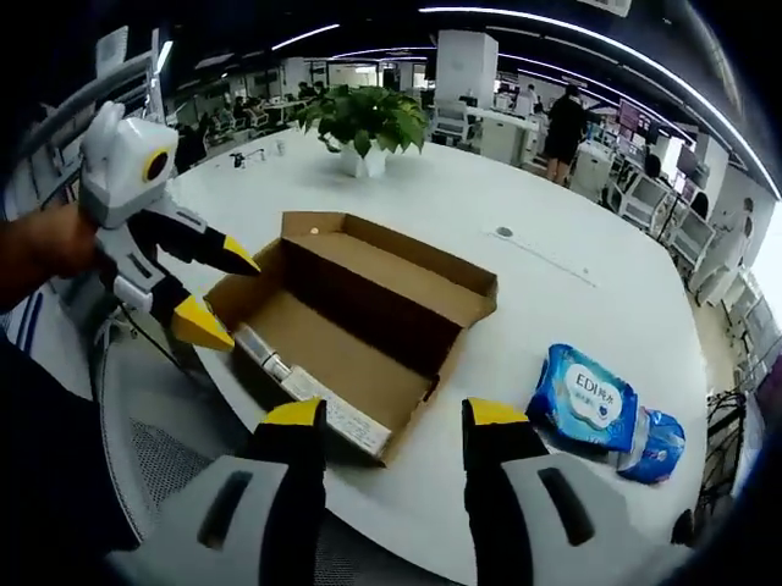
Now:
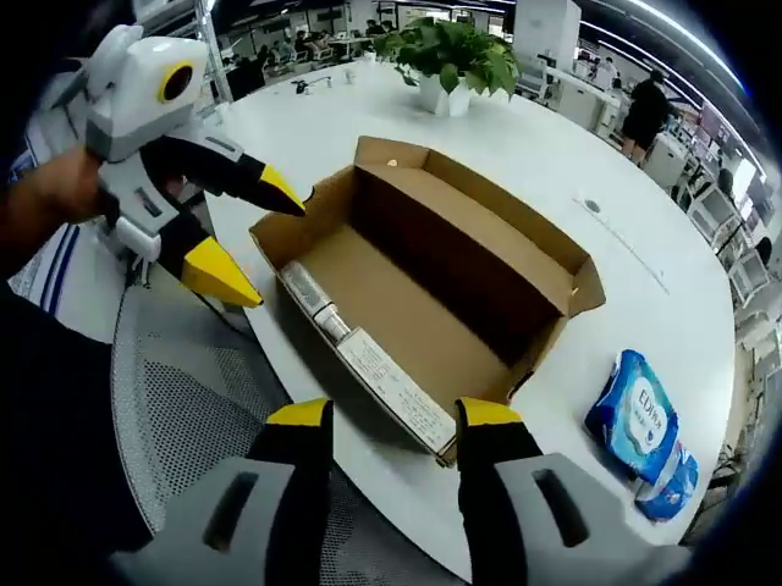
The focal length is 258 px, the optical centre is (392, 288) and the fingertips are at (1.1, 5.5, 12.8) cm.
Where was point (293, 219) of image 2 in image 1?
[246, 282]
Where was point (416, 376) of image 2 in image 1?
[347, 397]
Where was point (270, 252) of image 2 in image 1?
[222, 315]
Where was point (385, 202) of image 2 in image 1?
[309, 265]
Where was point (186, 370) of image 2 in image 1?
[163, 429]
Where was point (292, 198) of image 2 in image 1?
[249, 262]
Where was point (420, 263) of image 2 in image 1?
[344, 312]
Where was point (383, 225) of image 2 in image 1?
[309, 285]
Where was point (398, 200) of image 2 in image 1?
[320, 263]
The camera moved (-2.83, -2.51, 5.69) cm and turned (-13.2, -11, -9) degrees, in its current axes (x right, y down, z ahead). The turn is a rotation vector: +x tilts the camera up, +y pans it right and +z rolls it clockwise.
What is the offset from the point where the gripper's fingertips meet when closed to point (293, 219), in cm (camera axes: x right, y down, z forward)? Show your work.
In image 1: (246, 282)
Lens distortion: too large to triangulate
Depth ≈ 28.1 cm
Right of the camera ≈ -11.6 cm
Down from the camera ≈ -8.2 cm
Offset = (right, down, depth) − fingertips = (-11.6, -8.2, 28.1) − (1.1, 5.5, 12.8) = (-12.7, -13.7, 15.3) cm
Between the fingers? no
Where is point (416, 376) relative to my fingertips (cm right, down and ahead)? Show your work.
In image 1: (347, 397)
Lens distortion: too large to triangulate
Depth ≈ 24.6 cm
Right of the camera ≈ 2.5 cm
Down from the camera ≈ 8.8 cm
Offset = (right, down, depth) − fingertips = (2.5, 8.8, 24.6) − (1.1, 5.5, 12.8) = (1.4, 3.3, 11.8) cm
Between the fingers? no
